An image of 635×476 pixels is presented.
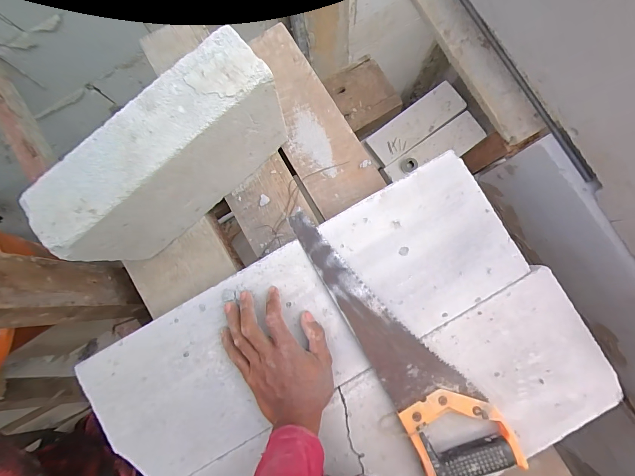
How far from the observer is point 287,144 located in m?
0.546

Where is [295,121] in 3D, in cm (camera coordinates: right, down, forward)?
(-3.7, -19.5, 54.9)

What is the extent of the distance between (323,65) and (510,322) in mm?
1266

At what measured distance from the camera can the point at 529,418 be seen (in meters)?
0.426

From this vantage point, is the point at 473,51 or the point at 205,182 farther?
the point at 473,51

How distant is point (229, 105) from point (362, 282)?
0.268 metres

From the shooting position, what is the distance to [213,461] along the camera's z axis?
1.364 ft

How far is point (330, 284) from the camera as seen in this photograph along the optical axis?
43.9 centimetres

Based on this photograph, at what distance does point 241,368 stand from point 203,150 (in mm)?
270

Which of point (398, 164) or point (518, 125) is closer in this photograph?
point (518, 125)

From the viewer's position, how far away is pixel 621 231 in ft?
1.426

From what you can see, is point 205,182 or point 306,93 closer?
point 205,182

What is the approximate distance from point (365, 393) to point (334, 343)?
3.00 inches

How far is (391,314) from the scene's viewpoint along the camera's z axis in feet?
1.421

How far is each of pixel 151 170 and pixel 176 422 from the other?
0.321m

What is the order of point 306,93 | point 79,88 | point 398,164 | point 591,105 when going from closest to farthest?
point 591,105
point 306,93
point 79,88
point 398,164

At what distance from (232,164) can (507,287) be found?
1.345 feet

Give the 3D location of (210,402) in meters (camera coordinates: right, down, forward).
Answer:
(-0.141, 0.216, 0.431)

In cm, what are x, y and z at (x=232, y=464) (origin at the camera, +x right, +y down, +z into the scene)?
(-10.9, 29.0, 42.0)

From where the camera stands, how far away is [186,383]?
429 millimetres

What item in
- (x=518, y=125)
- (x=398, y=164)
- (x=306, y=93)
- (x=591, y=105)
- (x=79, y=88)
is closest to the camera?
(x=591, y=105)

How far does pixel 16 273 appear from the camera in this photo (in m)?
0.377

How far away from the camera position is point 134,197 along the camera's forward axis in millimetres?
347
